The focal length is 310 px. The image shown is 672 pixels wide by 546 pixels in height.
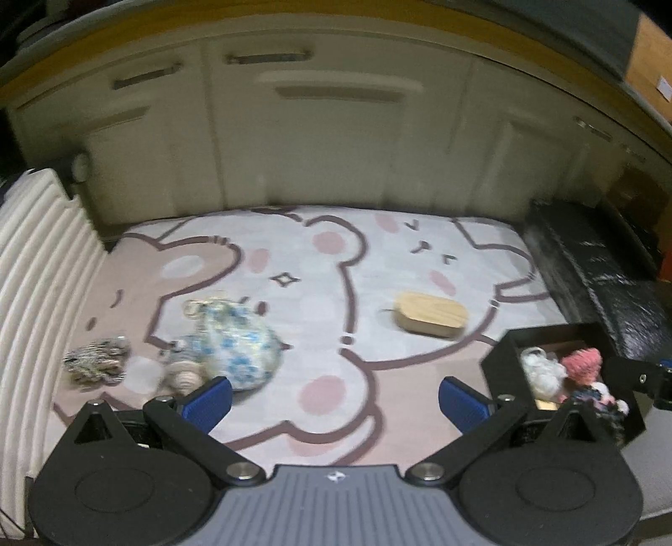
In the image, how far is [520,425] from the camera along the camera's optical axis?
8.0cm

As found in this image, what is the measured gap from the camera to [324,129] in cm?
38.4

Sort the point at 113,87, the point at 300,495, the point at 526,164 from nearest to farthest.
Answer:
the point at 300,495 < the point at 113,87 < the point at 526,164

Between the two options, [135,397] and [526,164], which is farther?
[526,164]

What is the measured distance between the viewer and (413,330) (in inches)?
14.43

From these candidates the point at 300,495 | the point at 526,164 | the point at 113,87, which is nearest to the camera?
the point at 300,495

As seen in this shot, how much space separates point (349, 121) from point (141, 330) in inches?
15.25

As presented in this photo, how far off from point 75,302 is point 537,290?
0.723 meters

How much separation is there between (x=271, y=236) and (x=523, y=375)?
37.5cm

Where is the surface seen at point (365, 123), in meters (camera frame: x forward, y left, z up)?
(0.378, -0.041, 0.253)

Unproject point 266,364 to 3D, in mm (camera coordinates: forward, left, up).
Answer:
(310, 70, -58)

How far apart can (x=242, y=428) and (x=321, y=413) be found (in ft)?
0.263

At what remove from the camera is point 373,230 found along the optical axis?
0.468 m

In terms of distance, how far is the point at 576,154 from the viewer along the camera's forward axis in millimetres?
394

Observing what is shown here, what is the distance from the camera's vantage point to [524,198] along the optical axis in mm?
488

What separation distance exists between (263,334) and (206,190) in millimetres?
278

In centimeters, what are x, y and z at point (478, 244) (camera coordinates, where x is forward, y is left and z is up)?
(48.2, -23.8, 10.6)

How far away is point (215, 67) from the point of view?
28.4cm

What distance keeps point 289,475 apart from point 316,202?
473 mm

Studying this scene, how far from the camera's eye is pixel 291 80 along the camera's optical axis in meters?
0.317

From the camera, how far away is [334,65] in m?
0.304

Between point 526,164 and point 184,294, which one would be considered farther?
point 526,164
